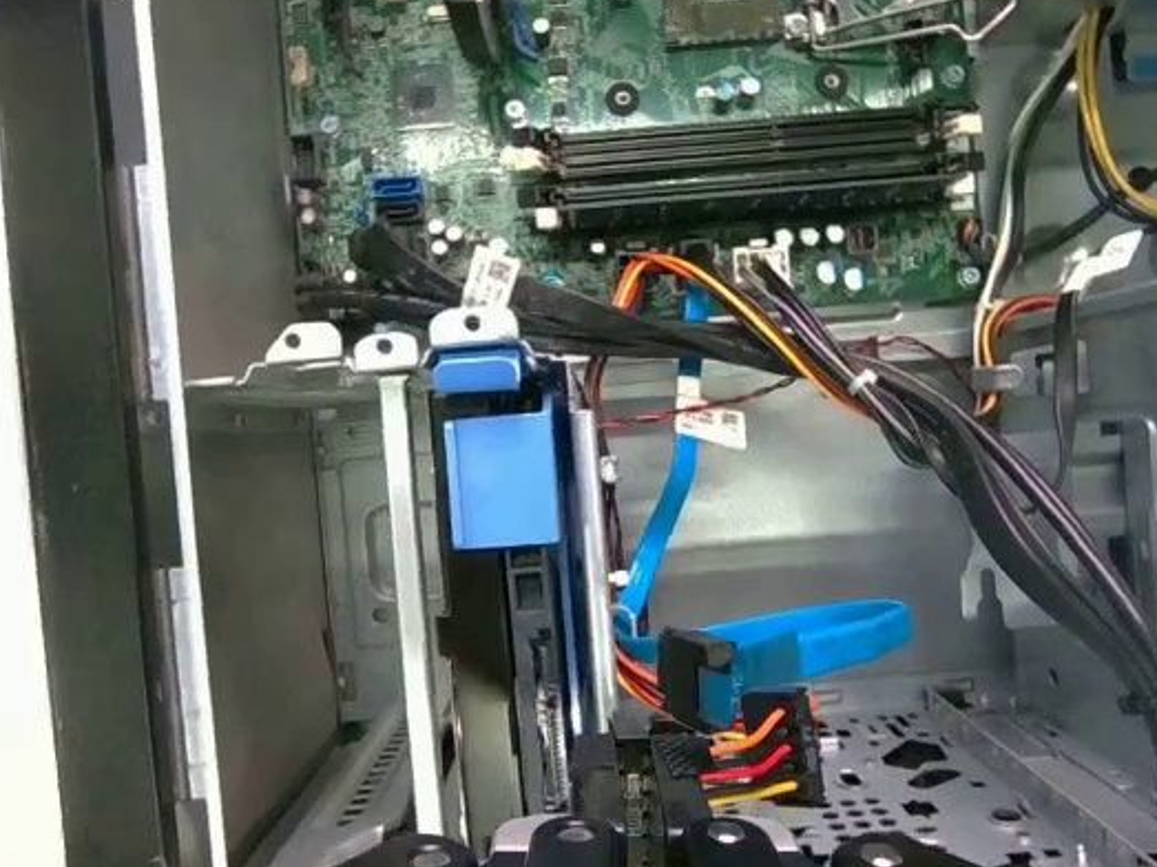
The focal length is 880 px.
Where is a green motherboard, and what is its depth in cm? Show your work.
Position in the image: (644, 9)
Edges: (288, 102), (970, 102)
Span in the image = 970 − 288 = 682 px
Real span ≈ 24.6 cm
Depth = focal length × real span ÷ span in the image = 880 × 24.6 ÷ 682 = 31.7 cm
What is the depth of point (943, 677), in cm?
33.4
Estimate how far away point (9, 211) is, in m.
0.16
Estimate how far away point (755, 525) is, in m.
0.34
